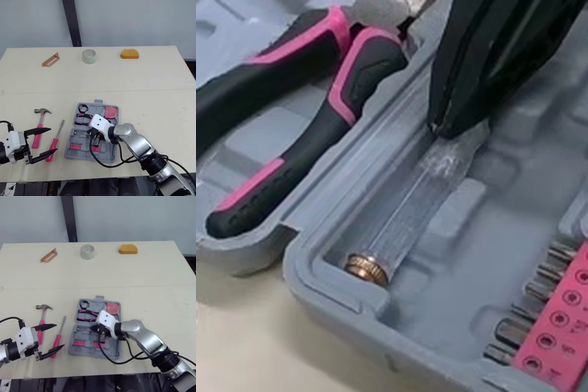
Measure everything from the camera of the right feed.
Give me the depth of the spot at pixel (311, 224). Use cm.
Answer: 21.1
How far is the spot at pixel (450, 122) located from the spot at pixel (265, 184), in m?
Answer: 0.060
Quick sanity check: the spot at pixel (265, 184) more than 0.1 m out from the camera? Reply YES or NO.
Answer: YES
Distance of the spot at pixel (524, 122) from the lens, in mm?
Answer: 244
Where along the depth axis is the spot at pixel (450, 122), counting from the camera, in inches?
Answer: 8.9
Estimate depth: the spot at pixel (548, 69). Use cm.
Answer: 25.9
